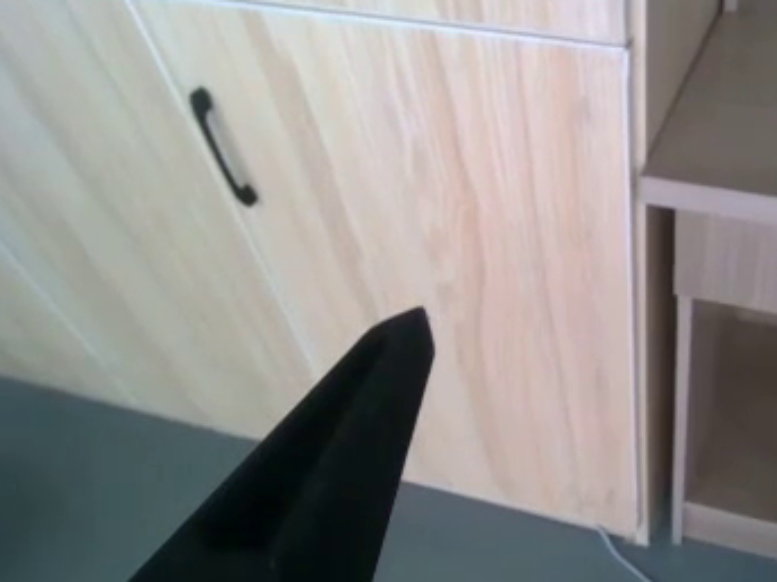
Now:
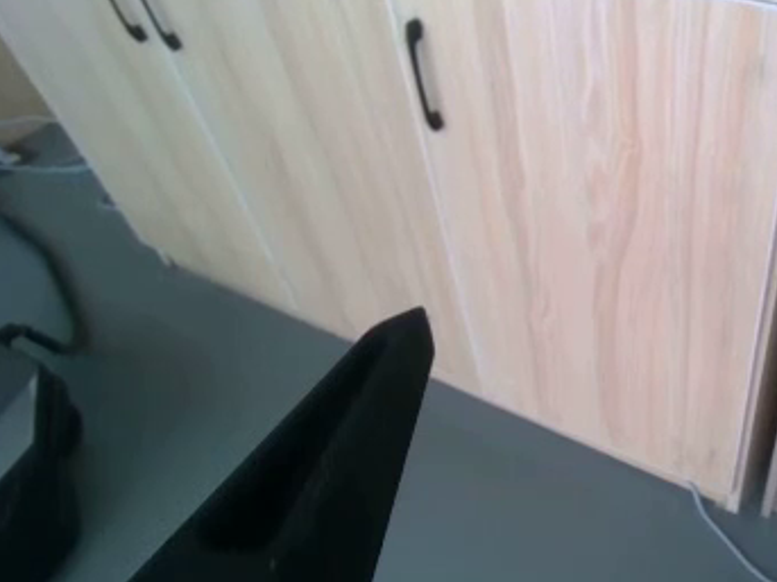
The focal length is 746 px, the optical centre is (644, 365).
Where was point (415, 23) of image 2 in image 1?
[201, 94]
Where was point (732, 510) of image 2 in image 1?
[642, 543]
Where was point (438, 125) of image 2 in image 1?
[251, 200]
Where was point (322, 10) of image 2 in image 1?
[91, 87]
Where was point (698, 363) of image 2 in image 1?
[580, 409]
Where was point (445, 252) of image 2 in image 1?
[289, 329]
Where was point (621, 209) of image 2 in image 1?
[469, 266]
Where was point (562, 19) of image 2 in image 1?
[364, 77]
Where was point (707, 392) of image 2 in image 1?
[595, 436]
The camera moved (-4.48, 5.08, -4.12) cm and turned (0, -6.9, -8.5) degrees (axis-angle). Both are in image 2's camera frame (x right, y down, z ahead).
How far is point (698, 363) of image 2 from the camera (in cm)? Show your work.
Same point in image 1: (580, 409)
Lens distortion: small
With the camera's turn undone = (580, 409) rotated by (0, 6.9, 8.5) degrees = (664, 406)
Parallax in y = 406 − 363 = 43 px
Pixels from centre = 406 − 365 = 41 px
Depth = (focal length × move down − pixels from centre × move ahead) ÷ parallax = (746 × 5.08 − 41 × (-4.12)) ÷ 43 = (3789.68 − (-168.92)) ÷ 43 = 3958.6 ÷ 43 = 92.1 cm
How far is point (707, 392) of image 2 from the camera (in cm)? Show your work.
Same point in image 1: (595, 436)
Lens distortion: small
With the camera's turn undone = (595, 436) rotated by (0, 6.9, 8.5) degrees = (675, 435)
Parallax in y = 435 − 392 = 43 px
Pixels from centre = 435 − 365 = 70 px
Depth = (focal length × move down − pixels from centre × move ahead) ÷ parallax = (746 × 5.08 − 70 × (-4.12)) ÷ 43 = (3789.68 − (-288.4)) ÷ 43 = 4078.08 ÷ 43 = 94.8 cm
